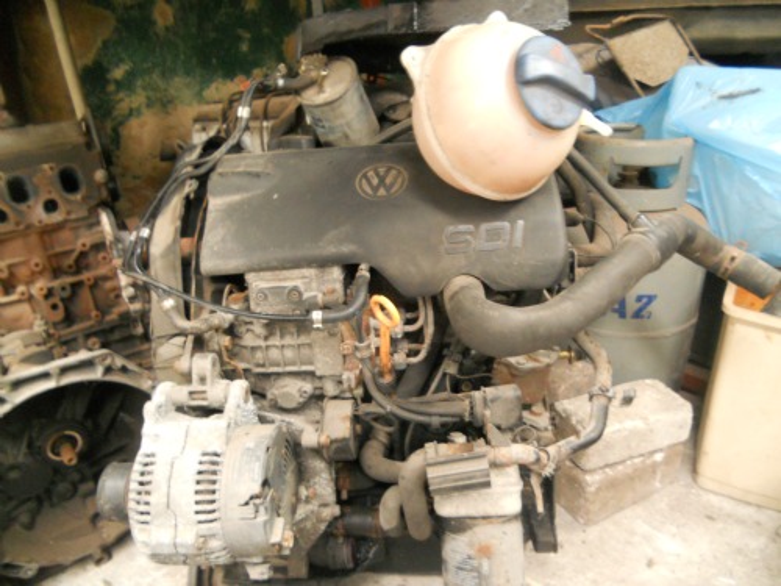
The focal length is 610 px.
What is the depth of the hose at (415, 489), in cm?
67.5
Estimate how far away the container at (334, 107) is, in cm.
82.3
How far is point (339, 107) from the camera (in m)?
0.780
